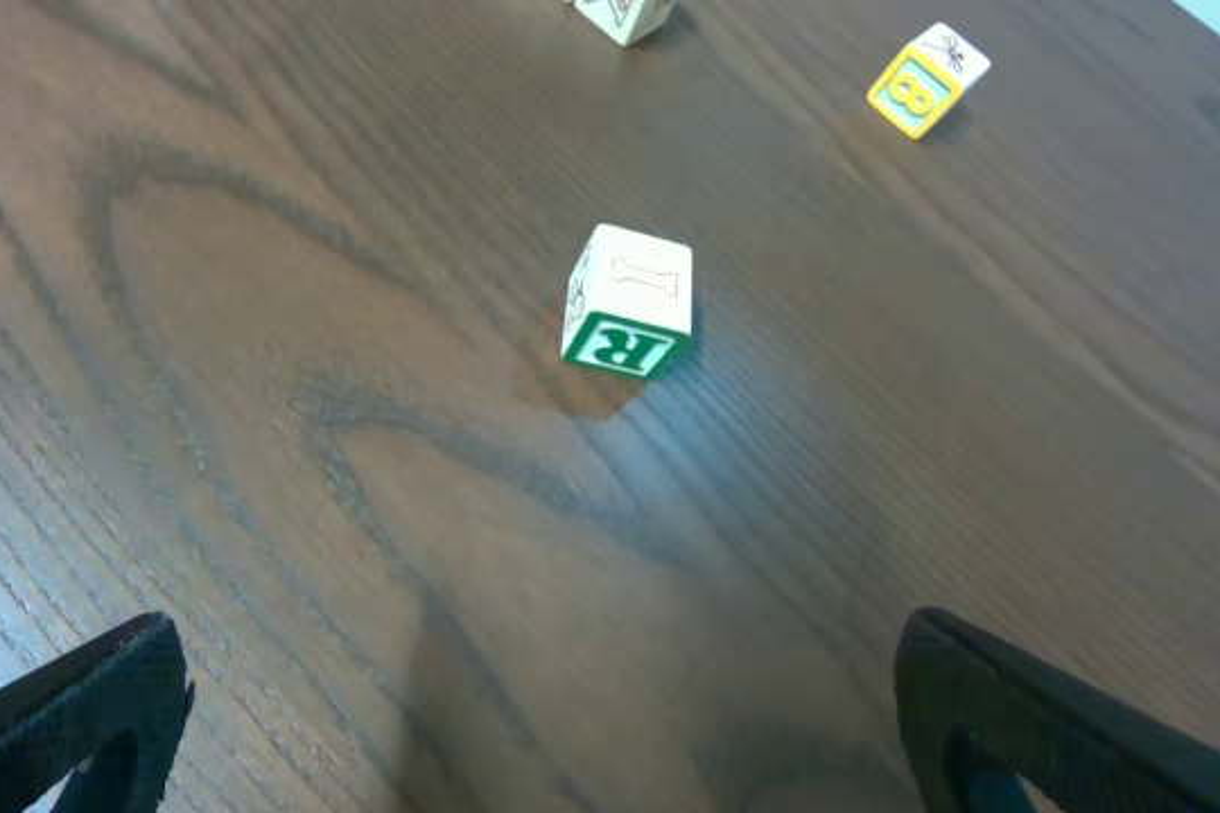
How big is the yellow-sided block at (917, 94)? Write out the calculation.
Actual size ≈ 3.0 cm
Endpoints: (887, 65), (939, 116)
Apparent size = √((939 − 887)² + (116 − 65)²) = 73 px
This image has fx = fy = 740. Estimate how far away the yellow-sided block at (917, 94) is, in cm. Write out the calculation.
Distance = focal length × actual size / apparent size = 740 × 3.0 / 73 = 30.4 cm
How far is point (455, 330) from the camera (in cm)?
21.8
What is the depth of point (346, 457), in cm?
19.3
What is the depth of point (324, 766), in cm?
16.1
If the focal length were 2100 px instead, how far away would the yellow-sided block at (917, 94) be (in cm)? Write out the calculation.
Distance = focal length × actual size / apparent size = 2100 × 3.0 / 73 = 86.3 cm
